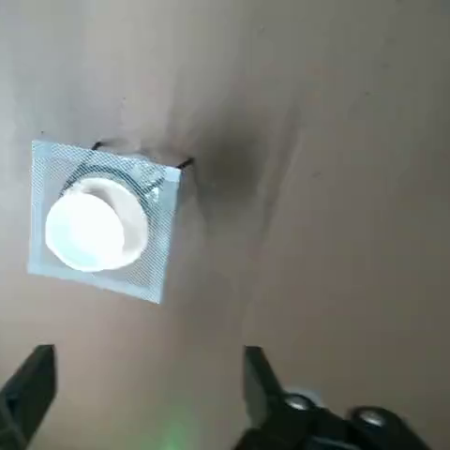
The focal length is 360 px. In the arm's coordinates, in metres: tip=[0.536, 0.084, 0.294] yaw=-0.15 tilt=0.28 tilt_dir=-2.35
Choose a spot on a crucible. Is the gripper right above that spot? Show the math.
Crucible: pixel (97, 230)
Spot straight below the gripper: (205, 192)
Error right in the picture ≈ -0.081 m
Error up in the picture ≈ -0.001 m
Picture right, in the arm's axes = (cos(yaw), sin(yaw)) = (cos(-0.15), sin(-0.15)) = (0.989, -0.149)
Picture up, in the arm's axes = (-sin(yaw), cos(yaw)) = (0.149, 0.989)
Move = error right · picture right + error up · picture up = -0.081 · (0.989, -0.149) + (-0.001) · (0.149, 0.989) = (-0.080, 0.011) m
Goal = tip + move = (0.536, 0.084) + (-0.080, 0.011) = (0.456, 0.095) m
Distance to move = √((-0.080)² + 0.011²) = 0.081 m
Lined up (within 0.02 m)? 0.081 ≥ 0.02, so no
